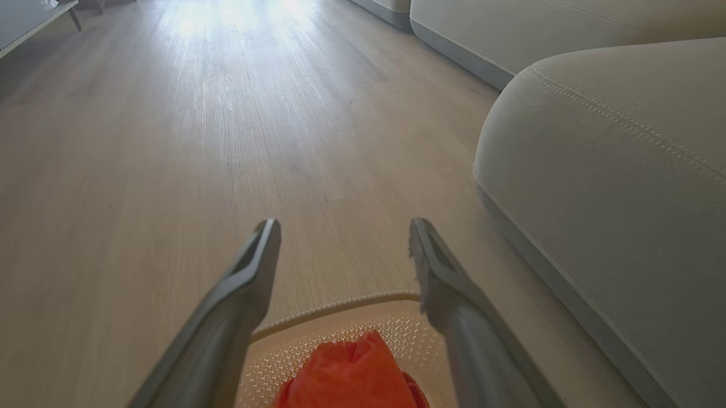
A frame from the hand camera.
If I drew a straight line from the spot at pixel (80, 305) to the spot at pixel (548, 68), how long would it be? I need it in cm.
88.0 cm
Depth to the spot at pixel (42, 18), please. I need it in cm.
130.1 cm
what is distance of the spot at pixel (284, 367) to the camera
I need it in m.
0.431 m
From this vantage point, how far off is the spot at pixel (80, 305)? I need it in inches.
22.4 in
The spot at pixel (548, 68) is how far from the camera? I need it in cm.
48.7 cm
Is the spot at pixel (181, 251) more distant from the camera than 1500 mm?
nope
